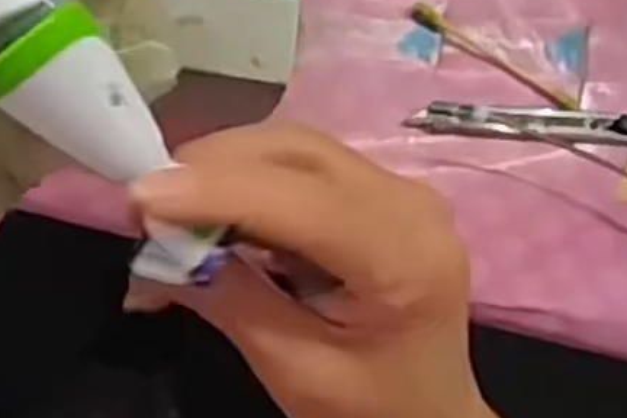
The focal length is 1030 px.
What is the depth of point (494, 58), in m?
0.384
